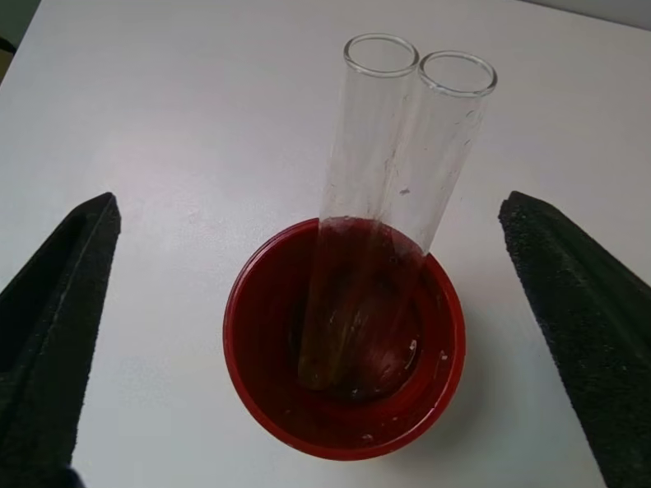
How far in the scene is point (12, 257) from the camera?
29.9 centimetres

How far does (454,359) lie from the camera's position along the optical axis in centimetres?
17.9

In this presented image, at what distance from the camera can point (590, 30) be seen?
0.941ft

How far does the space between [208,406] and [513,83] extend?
0.762 ft

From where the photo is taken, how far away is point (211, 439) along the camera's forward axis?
0.891 ft

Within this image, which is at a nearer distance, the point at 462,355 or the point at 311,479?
the point at 462,355

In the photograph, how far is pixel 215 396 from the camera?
0.28 metres

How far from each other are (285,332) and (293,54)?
0.532ft

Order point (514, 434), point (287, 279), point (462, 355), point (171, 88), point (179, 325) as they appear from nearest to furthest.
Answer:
point (462, 355) < point (287, 279) < point (514, 434) < point (179, 325) < point (171, 88)

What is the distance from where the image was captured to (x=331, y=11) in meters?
0.30

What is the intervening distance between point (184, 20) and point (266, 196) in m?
0.12

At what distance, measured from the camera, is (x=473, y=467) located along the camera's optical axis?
0.852 feet

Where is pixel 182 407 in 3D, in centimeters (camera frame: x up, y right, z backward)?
(-8.6, -7.6, -27.6)

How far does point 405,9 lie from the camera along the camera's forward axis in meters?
0.30

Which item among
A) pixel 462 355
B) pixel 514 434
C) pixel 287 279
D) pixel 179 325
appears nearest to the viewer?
pixel 462 355

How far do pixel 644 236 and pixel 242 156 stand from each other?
0.674 feet

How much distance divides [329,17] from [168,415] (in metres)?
0.24

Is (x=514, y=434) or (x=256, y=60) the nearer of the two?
(x=514, y=434)

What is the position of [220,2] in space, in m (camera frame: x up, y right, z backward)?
(0.147, -0.064, -0.312)

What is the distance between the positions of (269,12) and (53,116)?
14.7 cm

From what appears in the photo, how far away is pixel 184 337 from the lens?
0.923 feet

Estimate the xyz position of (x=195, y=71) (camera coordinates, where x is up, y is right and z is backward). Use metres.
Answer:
(0.103, -0.078, -0.306)
